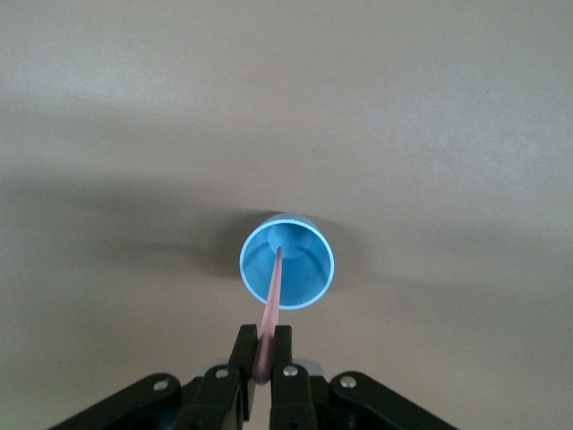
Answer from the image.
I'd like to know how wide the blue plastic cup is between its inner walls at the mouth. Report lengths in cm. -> 7
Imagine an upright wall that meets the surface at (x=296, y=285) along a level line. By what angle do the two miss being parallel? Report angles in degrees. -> 7
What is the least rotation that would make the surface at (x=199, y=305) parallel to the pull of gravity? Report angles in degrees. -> 90
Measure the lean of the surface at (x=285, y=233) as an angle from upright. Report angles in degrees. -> 89
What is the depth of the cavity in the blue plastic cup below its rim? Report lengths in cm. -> 10
